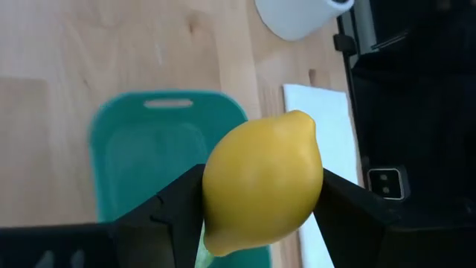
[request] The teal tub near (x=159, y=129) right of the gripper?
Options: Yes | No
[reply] No
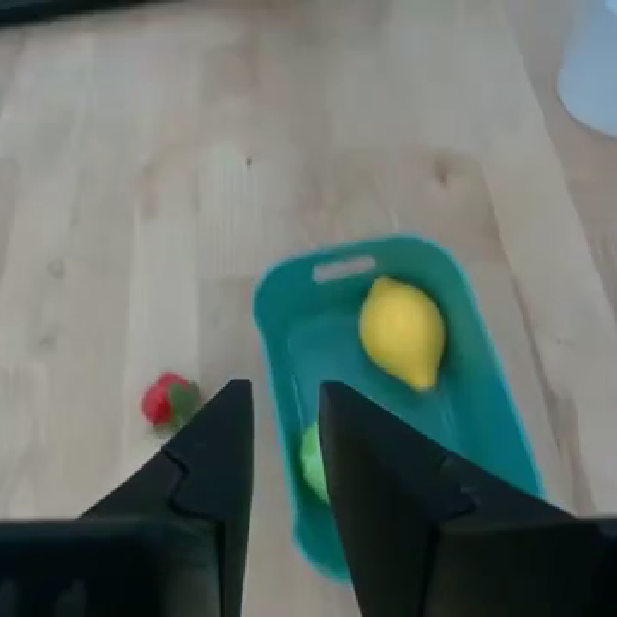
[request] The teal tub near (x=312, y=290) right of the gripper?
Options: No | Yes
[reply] Yes
